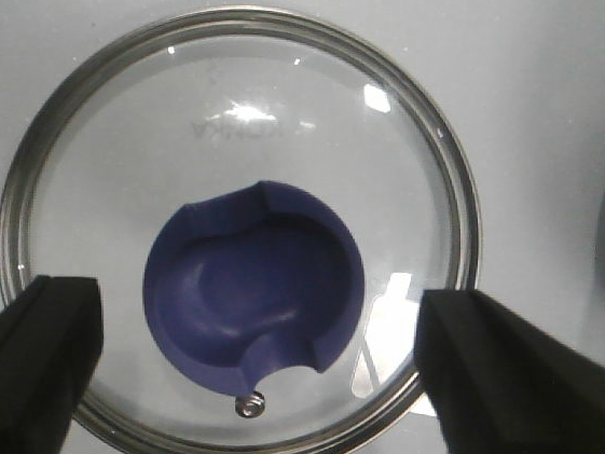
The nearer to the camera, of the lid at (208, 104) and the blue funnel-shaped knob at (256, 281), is the blue funnel-shaped knob.
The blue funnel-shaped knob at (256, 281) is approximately 6 cm in width.
